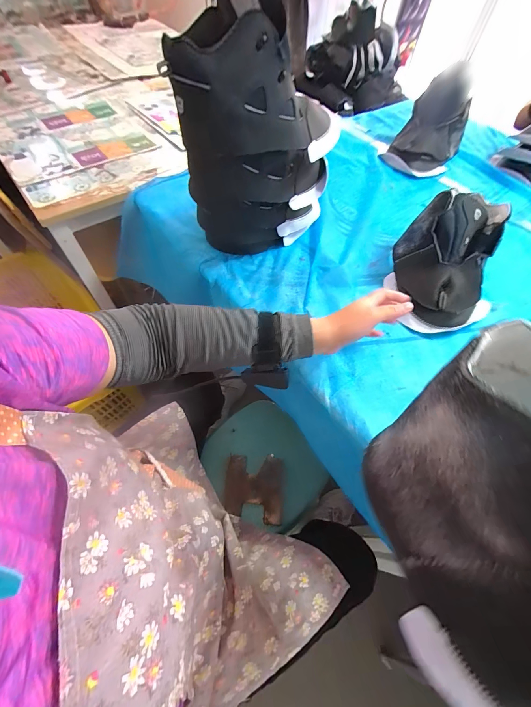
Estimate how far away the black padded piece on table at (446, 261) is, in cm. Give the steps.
Edge pixels: (456, 190), (423, 333)
Physical span ≈ 27.9 cm
Apparent span = √((456 − 423)² + (333 − 190)²) = 147 px
Focal length ≈ 290 px
Distance = focal length × physical span / apparent span = 290 × 27.9 / 147 = 55.0 cm
